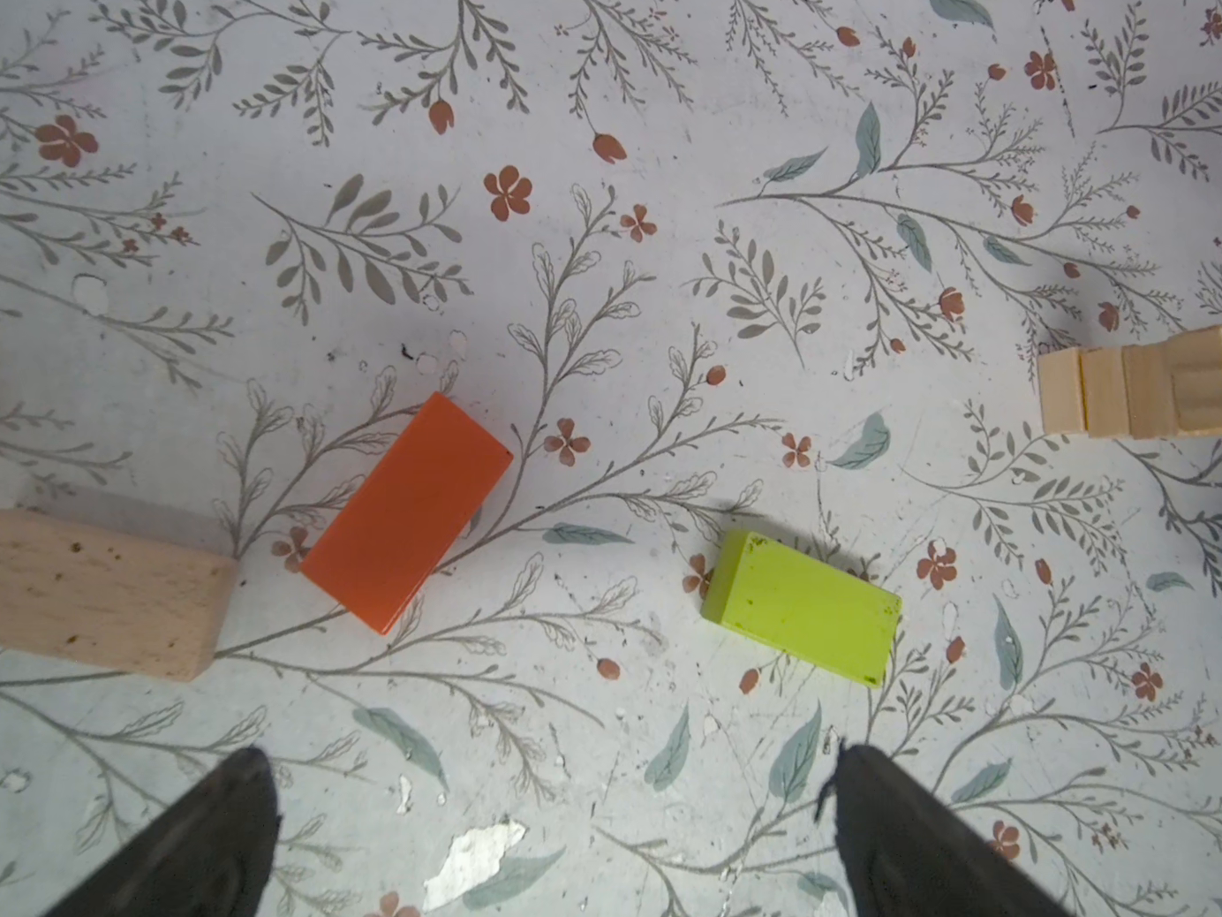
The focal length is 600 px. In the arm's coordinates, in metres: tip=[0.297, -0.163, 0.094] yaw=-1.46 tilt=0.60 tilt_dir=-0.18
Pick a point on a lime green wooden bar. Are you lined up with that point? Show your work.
Lime green wooden bar: at (800, 606)
Spot straight below the gripper: (500, 651)
Error right in the picture: about 0.094 m
Error up in the picture: about 0.012 m
Picture right, in the arm's axes = (cos(yaw), sin(yaw)) = (cos(-1.46), sin(-1.46)) = (0.111, -0.994)
Picture up, in the arm's axes = (-sin(yaw), cos(yaw)) = (0.994, 0.111)
Move = error right * picture right + error up * picture up = 0.094 * (0.111, -0.994) + 0.012 * (0.994, 0.111) = (0.022, -0.092) m
New position = tip + move = (0.297, -0.163) + (0.022, -0.092) = (0.319, -0.255) m
Length of the move = sqrt(0.022^2 + (-0.092)^2) = 0.095 m
Lined up (within 0.02 m)? 0.095 >= 0.02, so no
